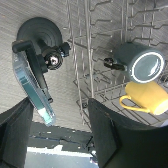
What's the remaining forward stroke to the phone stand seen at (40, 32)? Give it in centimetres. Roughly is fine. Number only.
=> 22
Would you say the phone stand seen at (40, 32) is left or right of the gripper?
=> left
